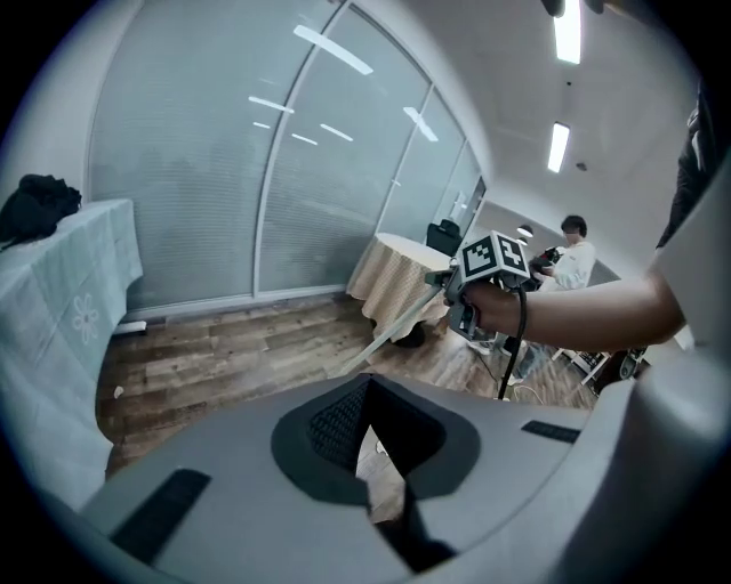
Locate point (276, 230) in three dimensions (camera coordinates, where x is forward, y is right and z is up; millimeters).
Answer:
(1072, -619, 407)

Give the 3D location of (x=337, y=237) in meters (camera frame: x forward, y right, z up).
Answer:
(1.451, -0.260, 0.456)

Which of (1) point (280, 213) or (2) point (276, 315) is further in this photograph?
(2) point (276, 315)

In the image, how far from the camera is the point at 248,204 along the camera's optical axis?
85.6 centimetres

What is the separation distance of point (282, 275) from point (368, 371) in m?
0.967

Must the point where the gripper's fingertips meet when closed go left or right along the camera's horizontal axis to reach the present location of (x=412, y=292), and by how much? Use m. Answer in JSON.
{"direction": "right", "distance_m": 0.250}

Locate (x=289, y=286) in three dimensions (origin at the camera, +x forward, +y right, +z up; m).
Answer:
(1.397, -0.663, 0.028)

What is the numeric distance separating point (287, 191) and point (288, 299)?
87.0cm

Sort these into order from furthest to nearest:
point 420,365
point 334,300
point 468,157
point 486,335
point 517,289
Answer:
point 468,157 → point 334,300 → point 420,365 → point 486,335 → point 517,289

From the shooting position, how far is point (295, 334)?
112.7cm

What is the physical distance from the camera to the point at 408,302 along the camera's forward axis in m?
0.997

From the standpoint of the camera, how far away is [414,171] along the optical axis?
156.0 centimetres

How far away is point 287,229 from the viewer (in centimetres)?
111.8

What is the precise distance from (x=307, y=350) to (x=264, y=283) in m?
0.624

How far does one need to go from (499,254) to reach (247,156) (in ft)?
3.934

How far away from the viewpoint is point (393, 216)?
69.21 inches

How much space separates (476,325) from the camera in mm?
253

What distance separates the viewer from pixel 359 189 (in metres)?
1.307

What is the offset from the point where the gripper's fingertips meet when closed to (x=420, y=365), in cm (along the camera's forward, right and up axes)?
(114.6, 40.9, -53.8)

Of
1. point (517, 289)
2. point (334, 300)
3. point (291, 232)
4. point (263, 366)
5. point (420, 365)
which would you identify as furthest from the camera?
point (334, 300)

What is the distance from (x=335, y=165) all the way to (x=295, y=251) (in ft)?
2.294

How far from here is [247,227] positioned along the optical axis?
92.7 centimetres

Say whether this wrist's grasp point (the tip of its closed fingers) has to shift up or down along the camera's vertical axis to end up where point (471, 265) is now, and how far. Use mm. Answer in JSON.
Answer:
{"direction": "up", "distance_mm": 91}

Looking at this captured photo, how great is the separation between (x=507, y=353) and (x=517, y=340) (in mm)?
2308

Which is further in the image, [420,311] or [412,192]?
[412,192]

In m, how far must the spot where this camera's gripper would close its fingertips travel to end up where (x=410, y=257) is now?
0.924

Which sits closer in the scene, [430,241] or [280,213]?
[280,213]
